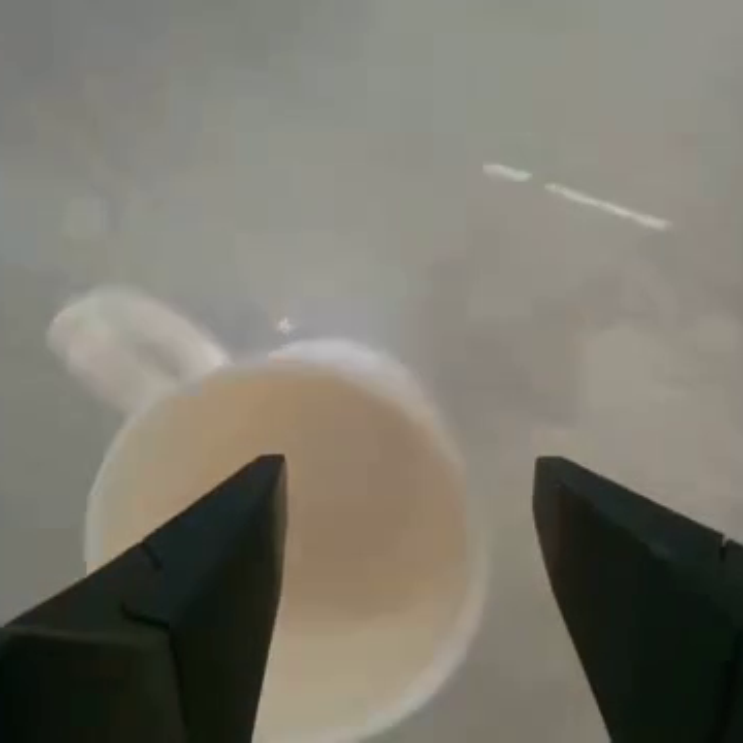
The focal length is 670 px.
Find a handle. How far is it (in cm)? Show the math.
Location: (131, 347)
Endpoints: (90, 390), (172, 308)
Size in pixels = √((172 - 90)² + (390 - 308)²) = 116 px
True size ≈ 4.2 cm
Depth = focal length × true size / size in pixels = 670 × 4.2 / 116 = 24.3 cm
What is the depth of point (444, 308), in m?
0.226
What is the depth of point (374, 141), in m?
0.220
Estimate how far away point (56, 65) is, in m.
0.222
